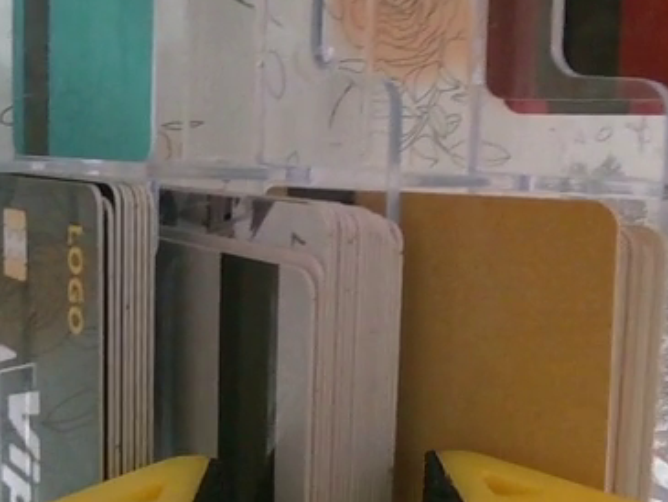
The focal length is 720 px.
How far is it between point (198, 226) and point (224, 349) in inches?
0.68

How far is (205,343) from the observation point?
0.318 feet

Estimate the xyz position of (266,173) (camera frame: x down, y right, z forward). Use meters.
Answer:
(-0.018, -0.016, 0.163)

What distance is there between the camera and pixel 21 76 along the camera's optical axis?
13.3 cm

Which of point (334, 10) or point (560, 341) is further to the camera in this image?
point (334, 10)

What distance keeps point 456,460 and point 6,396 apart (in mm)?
75

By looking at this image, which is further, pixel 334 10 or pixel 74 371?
pixel 334 10

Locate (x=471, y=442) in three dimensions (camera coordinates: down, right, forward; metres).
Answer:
(0.024, 0.017, 0.091)

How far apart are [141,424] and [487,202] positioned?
5.4cm

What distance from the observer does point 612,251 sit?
80mm

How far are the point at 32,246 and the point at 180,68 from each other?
0.060m

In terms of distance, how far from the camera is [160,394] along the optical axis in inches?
4.10

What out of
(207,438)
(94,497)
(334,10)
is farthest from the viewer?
(334,10)

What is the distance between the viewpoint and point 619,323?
81 mm

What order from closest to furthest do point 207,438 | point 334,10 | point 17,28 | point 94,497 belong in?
point 94,497 → point 207,438 → point 17,28 → point 334,10

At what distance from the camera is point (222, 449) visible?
0.097 m

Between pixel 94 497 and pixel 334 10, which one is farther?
pixel 334 10

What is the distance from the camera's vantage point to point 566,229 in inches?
3.24

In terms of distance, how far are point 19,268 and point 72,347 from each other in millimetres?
20

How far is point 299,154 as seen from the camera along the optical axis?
0.167 m

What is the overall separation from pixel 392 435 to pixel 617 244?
0.036 m

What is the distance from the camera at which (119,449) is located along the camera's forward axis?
0.313ft

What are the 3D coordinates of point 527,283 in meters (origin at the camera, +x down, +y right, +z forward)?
(0.004, 0.023, 0.085)
